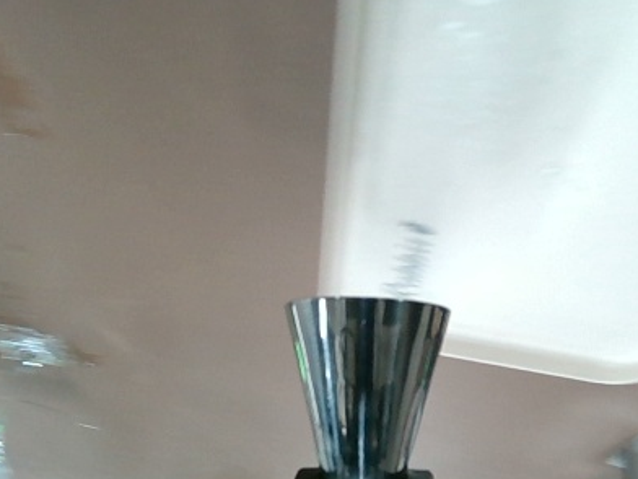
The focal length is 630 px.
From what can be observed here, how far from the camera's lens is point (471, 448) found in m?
0.565

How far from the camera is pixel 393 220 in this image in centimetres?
33.4

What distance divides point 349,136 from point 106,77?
111 millimetres

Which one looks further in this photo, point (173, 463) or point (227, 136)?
point (173, 463)

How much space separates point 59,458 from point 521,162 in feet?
2.676

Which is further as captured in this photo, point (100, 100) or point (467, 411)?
point (467, 411)

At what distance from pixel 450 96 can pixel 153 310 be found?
0.967 feet

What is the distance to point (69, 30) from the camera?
0.939 feet

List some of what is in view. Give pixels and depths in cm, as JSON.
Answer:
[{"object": "cream rabbit-print tray", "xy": [560, 139], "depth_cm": 26.6}, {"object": "cup", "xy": [367, 391], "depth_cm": 14.5}]

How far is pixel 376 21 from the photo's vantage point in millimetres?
245

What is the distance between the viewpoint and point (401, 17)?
0.241 m

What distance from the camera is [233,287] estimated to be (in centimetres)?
42.5

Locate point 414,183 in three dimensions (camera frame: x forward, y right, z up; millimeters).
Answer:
(308, 47, 27)

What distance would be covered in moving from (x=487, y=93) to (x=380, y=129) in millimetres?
52

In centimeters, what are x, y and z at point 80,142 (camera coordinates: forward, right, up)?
(34.3, -12.0, 4.8)

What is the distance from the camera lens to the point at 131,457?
809mm

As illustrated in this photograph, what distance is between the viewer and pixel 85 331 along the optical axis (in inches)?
20.74

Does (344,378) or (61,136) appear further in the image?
(61,136)
